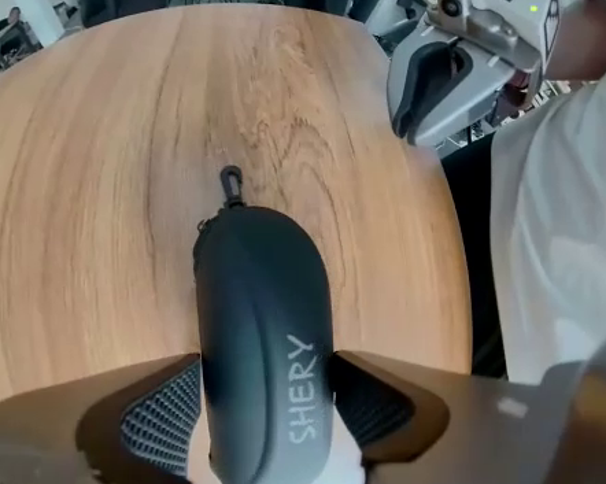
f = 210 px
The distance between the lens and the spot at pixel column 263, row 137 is 16 centimetres.
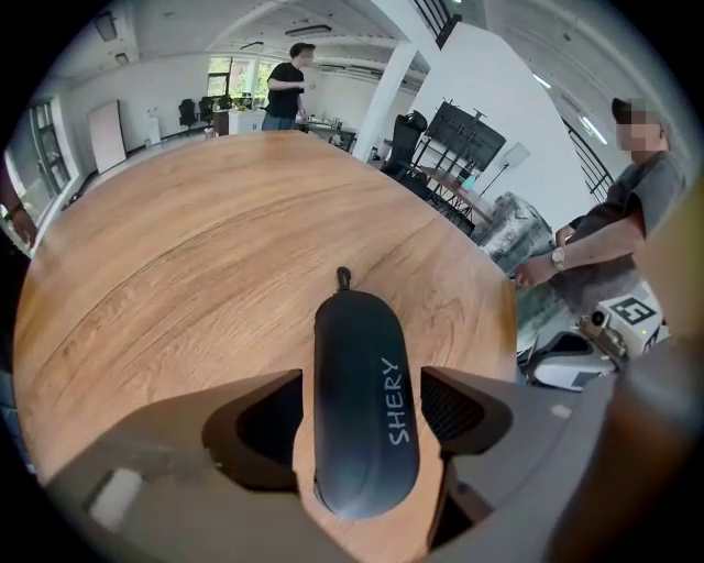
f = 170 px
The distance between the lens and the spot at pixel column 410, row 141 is 113 centimetres.
